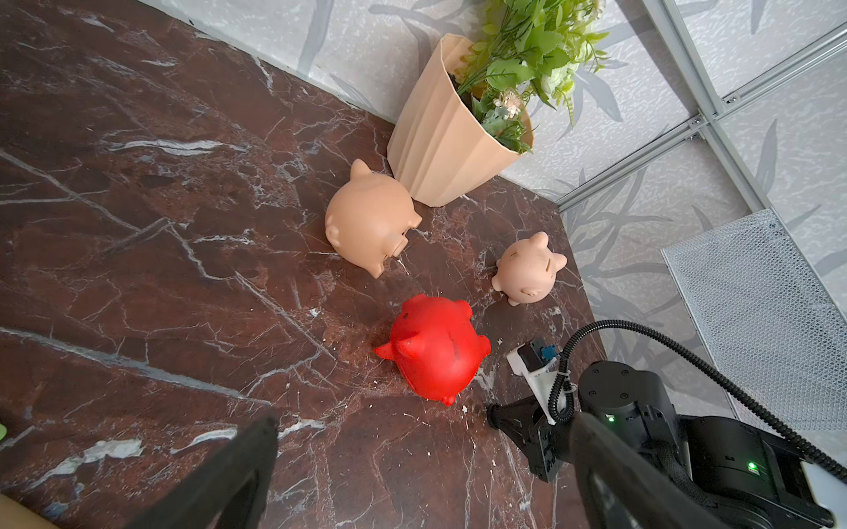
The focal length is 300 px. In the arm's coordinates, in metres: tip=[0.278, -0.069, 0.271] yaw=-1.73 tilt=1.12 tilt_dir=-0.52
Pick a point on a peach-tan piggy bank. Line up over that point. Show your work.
Peach-tan piggy bank: pixel (372, 215)
Where the gripper would land: (255, 444)
Error right in the picture ≈ 0.048 m
Error up in the picture ≈ 0.210 m
Picture right, in the arm's axes = (cos(yaw), sin(yaw)) = (cos(-1.73), sin(-1.73)) = (-0.159, -0.987)
Picture up, in the arm's axes = (-sin(yaw), cos(yaw)) = (0.987, -0.159)
Move = error right · picture right + error up · picture up = 0.048 · (-0.159, -0.987) + 0.210 · (0.987, -0.159) = (0.200, -0.081) m
New position = tip + move = (0.278, -0.069) + (0.200, -0.081) = (0.478, -0.150) m
Distance to move = √(0.200² + (-0.081)²) = 0.216 m
Already lined up (within 0.02 m)? 0.216 ≥ 0.02, so no
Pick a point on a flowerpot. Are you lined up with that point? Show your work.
Flowerpot: pixel (445, 157)
Where the gripper would land: (255, 444)
Error right in the picture ≈ 0.140 m
Error up in the picture ≈ 0.338 m
Picture right, in the arm's axes = (cos(yaw), sin(yaw)) = (cos(-1.73), sin(-1.73)) = (-0.159, -0.987)
Picture up, in the arm's axes = (-sin(yaw), cos(yaw)) = (0.987, -0.159)
Move = error right · picture right + error up · picture up = 0.140 · (-0.159, -0.987) + 0.338 · (0.987, -0.159) = (0.311, -0.192) m
New position = tip + move = (0.278, -0.069) + (0.311, -0.192) = (0.589, -0.261) m
Distance to move = √(0.311² + (-0.192)²) = 0.365 m
Lined up (within 0.02 m)? 0.365 ≥ 0.02, so no
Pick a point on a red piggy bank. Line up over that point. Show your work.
Red piggy bank: pixel (436, 348)
Where the gripper would land: (255, 444)
Error right in the picture ≈ 0.139 m
Error up in the picture ≈ 0.084 m
Picture right, in the arm's axes = (cos(yaw), sin(yaw)) = (cos(-1.73), sin(-1.73)) = (-0.159, -0.987)
Picture up, in the arm's axes = (-sin(yaw), cos(yaw)) = (0.987, -0.159)
Move = error right · picture right + error up · picture up = 0.139 · (-0.159, -0.987) + 0.084 · (0.987, -0.159) = (0.061, -0.151) m
New position = tip + move = (0.278, -0.069) + (0.061, -0.151) = (0.339, -0.220) m
Distance to move = √(0.061² + (-0.151)²) = 0.163 m
Already lined up (within 0.02 m)? 0.163 ≥ 0.02, so no
